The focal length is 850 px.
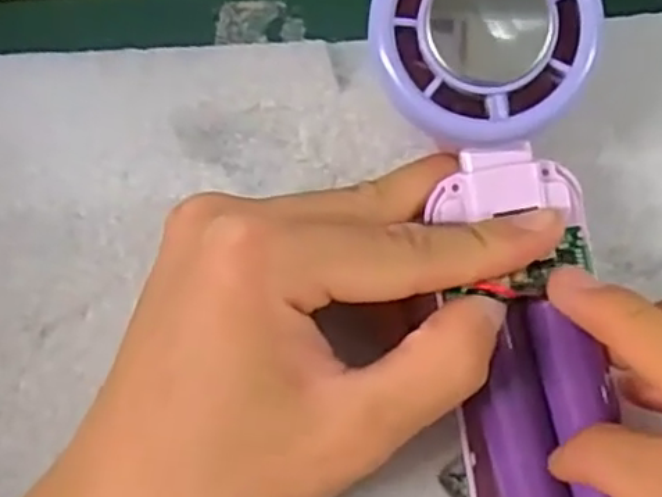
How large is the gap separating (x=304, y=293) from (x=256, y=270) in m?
0.013

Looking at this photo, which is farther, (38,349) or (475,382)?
(38,349)

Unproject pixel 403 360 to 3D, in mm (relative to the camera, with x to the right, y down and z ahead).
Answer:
(17, 26, 200)

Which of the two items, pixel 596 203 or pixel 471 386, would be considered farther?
pixel 596 203

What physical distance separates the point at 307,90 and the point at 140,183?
61mm

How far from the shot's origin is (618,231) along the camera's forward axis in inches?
9.71

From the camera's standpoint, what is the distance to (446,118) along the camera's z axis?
0.204 m

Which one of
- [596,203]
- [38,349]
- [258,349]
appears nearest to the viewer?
[258,349]

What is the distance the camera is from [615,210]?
246 millimetres

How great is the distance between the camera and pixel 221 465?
19.3cm

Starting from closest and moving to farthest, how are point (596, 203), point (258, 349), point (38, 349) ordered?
point (258, 349) → point (596, 203) → point (38, 349)

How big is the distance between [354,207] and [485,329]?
0.154ft

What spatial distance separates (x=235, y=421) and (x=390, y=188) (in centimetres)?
7.7

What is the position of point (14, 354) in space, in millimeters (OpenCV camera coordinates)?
(-100, 34, 277)

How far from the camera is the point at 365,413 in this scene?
0.196 meters

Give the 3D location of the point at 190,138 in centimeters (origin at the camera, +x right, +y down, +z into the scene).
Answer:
(-4.4, -3.5, 27.2)

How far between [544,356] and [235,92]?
4.92 inches

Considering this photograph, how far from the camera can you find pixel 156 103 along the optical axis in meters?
0.272

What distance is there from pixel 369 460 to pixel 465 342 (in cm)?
3.6

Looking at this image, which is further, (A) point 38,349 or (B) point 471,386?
(A) point 38,349

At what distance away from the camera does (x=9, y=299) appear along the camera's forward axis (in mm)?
277

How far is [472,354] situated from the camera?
202mm

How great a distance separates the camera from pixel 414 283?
0.203 m
